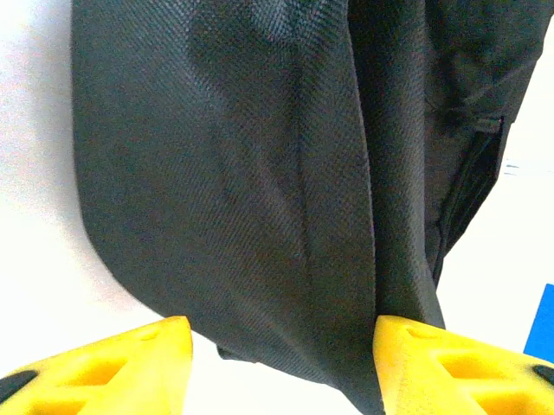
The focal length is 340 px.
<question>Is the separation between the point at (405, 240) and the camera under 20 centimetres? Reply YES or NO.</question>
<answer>YES</answer>
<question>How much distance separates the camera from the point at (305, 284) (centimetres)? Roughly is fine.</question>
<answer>about 10 centimetres</answer>
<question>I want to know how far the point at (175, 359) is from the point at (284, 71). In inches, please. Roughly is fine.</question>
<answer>about 3 inches</answer>
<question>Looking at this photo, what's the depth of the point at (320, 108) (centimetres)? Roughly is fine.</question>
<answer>about 8 centimetres</answer>
